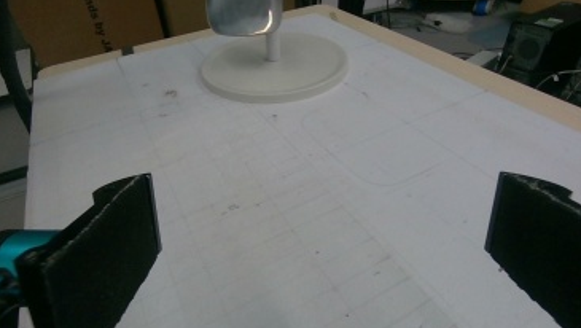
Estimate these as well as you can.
Query: Of the surface at column 556, row 156 and the surface at column 338, row 78, which is a longer way from the camera?
1: the surface at column 338, row 78
2: the surface at column 556, row 156
Result: 1
Query: Please determine how far apart the surface at column 349, row 124 and the surface at column 214, row 218 are.
1: 28.3 centimeters
2: 18.3 centimeters
Result: 2
Query: what depth is the surface at column 271, row 147 at
1: 72.4 centimeters
2: 35.5 centimeters
Result: 2
Query: If I'm looking through this camera, how far away is the surface at column 349, row 124?
1: 22.0 centimeters
2: 38.1 centimeters
Result: 2
Query: Identify whichever of the surface at column 214, row 218 and the surface at column 382, row 56 lies farther from the camera.
1: the surface at column 214, row 218
2: the surface at column 382, row 56
Result: 2
Query: Measure the surface at column 382, row 56 to the surface at column 556, row 156, straight line.
1: 27.0 centimeters
2: 13.5 centimeters
Result: 1
